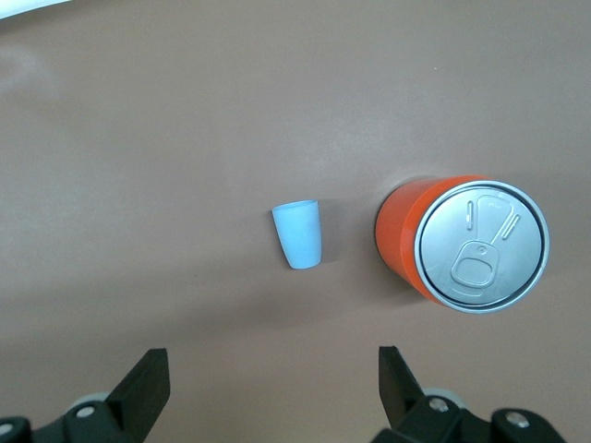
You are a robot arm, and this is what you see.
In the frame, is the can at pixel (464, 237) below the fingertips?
no
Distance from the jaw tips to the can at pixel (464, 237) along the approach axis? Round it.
27 centimetres
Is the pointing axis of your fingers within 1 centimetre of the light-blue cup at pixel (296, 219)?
no
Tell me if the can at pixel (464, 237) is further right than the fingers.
yes
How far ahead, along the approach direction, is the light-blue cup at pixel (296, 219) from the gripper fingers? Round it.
41 centimetres
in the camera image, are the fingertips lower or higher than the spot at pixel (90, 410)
higher
